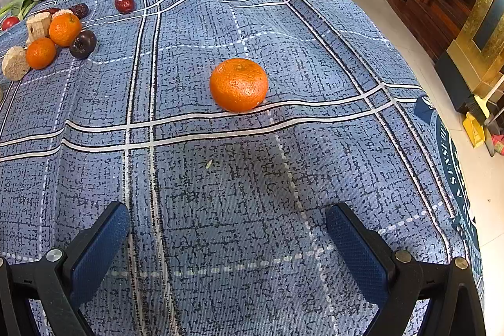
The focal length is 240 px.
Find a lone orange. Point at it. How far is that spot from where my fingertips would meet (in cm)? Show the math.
Where the fingertips would meet: pixel (230, 200), depth: about 12.9 cm
Lone orange: pixel (238, 84), depth: about 12.8 cm
Forward = object depth - fingertip depth = 12.8 - 12.9 = -0.1 cm
Right of the fingertips: about 0.5 cm
Down from the fingertips: about -6.4 cm
Distance = sqrt(forward^2 + right^2 + down^2) = sqrt((-0.1)^2 + 0.5^2 + (-6.4)^2) = 6.4 cm
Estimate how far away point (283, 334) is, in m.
0.078
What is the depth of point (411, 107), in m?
0.128
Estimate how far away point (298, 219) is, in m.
0.108
